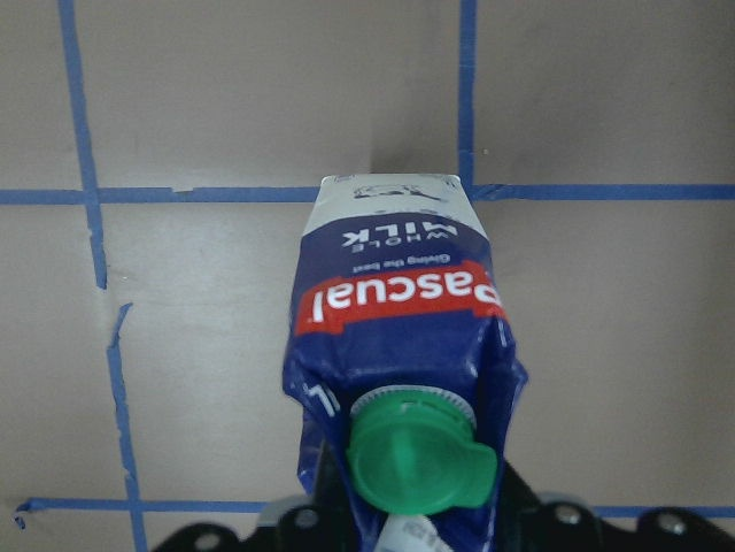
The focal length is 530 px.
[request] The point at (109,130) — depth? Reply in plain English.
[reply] In this image, the depth of the point at (109,130) is roughly 33.2 cm.
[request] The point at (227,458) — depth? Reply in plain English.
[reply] In this image, the depth of the point at (227,458) is roughly 39.0 cm.
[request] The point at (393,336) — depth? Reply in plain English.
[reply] In this image, the depth of the point at (393,336) is roughly 12.7 cm.
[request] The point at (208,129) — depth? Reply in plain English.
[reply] In this image, the depth of the point at (208,129) is roughly 33.0 cm.
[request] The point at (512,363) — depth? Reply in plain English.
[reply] In this image, the depth of the point at (512,363) is roughly 12.6 cm.
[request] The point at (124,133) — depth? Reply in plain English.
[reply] In this image, the depth of the point at (124,133) is roughly 33.2 cm.
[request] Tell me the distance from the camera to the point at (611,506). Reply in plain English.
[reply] In this image, the depth of the point at (611,506) is roughly 39.3 cm.
